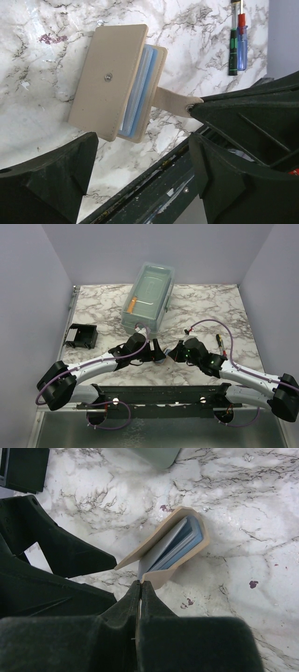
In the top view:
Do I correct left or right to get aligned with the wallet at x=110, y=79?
Left.

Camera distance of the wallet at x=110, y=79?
17 cm.

